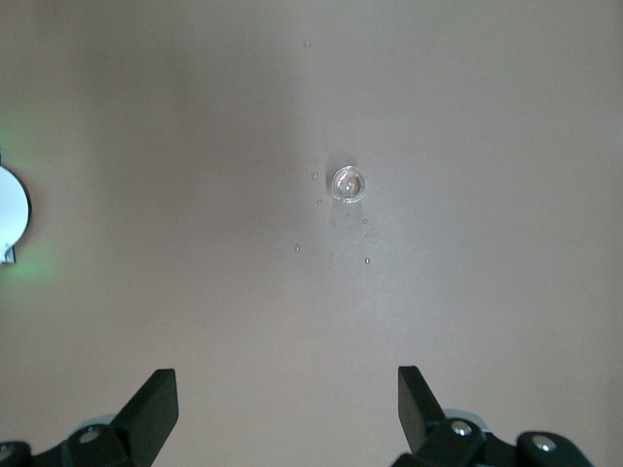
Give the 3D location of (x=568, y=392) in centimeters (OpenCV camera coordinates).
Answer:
(40.8, 25.3, 59.8)

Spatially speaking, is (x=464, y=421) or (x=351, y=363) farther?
(x=351, y=363)

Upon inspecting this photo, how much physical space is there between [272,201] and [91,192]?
0.980 ft

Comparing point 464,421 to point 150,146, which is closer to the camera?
point 464,421

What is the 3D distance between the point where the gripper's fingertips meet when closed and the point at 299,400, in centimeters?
50.8

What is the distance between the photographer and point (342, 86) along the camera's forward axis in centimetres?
57.7

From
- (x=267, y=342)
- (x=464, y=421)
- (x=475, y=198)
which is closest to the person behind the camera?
(x=464, y=421)

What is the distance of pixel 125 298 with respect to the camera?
626mm

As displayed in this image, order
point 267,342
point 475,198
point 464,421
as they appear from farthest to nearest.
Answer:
point 267,342
point 475,198
point 464,421

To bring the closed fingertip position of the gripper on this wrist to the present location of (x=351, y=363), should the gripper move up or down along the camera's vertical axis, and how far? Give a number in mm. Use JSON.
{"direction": "down", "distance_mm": 150}

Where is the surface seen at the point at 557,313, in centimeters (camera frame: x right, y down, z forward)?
(38.4, 12.4, 58.8)

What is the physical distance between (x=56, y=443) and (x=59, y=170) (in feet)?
1.551

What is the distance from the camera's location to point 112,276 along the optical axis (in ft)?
2.047

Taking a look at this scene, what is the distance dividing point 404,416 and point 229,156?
52.4 centimetres

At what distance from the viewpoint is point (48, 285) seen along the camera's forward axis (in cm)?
63.1

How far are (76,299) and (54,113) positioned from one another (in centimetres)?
30.8

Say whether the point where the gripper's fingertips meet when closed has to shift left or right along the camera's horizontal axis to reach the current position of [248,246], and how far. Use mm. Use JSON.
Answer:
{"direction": "left", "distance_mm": 93}

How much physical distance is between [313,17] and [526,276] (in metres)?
0.519

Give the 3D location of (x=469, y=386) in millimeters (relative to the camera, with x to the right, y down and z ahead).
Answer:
(253, 246, 606)

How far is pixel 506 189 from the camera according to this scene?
57.6 centimetres

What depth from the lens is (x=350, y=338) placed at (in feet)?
2.002

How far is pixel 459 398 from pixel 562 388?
162mm

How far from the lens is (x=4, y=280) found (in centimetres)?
63.4

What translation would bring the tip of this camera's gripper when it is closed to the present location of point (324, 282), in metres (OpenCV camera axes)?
(0.029, 0.016, 0.441)

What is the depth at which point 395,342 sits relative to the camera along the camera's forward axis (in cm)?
60.7

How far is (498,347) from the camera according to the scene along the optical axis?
1.962 feet
